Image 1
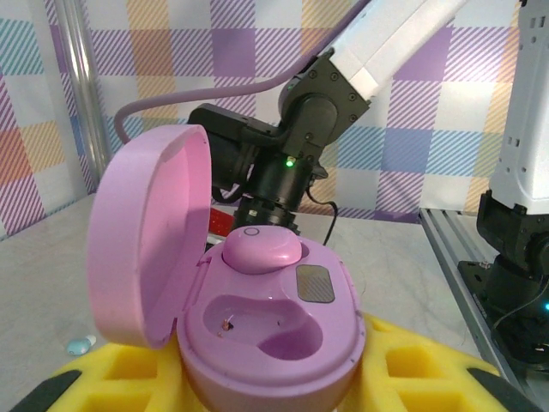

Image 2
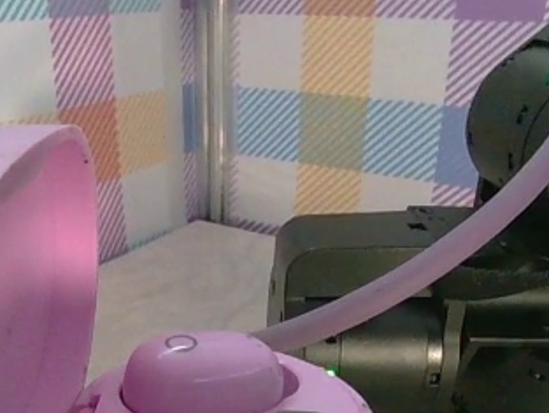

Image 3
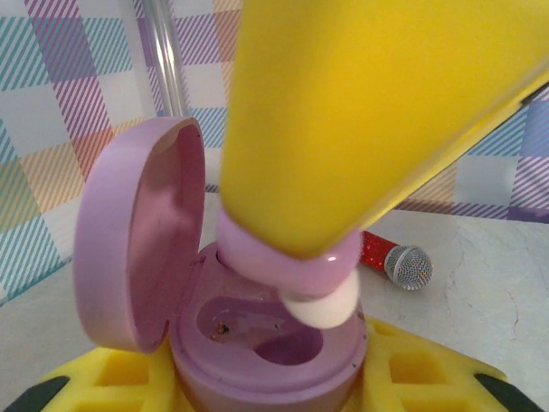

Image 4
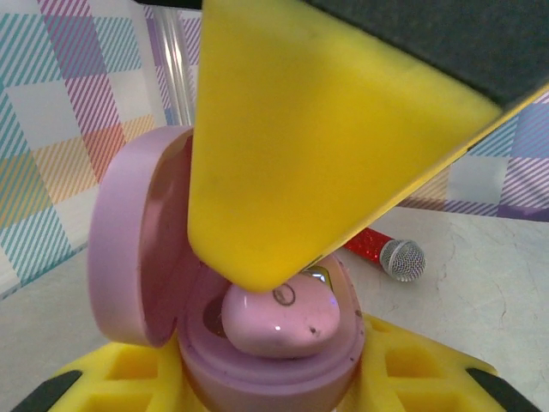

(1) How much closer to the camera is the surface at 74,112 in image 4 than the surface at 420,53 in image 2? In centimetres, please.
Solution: 24.9
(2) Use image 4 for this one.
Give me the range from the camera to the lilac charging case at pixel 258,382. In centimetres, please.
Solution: 5.5
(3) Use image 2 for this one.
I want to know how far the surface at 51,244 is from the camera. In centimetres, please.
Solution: 8.8
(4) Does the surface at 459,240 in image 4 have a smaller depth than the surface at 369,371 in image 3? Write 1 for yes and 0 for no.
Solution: 0
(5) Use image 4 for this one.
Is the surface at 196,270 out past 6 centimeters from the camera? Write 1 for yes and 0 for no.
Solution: 1
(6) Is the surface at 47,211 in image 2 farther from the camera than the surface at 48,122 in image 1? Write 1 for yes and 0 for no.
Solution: 0
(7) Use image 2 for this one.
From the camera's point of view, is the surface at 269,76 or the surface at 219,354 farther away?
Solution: surface at 269,76
